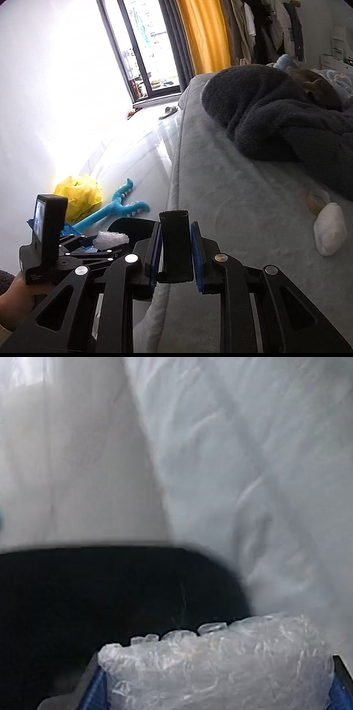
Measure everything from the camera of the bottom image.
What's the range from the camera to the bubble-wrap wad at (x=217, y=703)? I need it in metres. about 0.09 metres
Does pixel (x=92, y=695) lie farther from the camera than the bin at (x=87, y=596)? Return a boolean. false
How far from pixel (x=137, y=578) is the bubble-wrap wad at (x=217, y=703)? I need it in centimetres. about 21 centimetres
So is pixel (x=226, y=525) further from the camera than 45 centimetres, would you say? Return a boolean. false
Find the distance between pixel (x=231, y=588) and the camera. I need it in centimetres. about 29 centimetres
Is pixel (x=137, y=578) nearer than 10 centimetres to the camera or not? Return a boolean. false
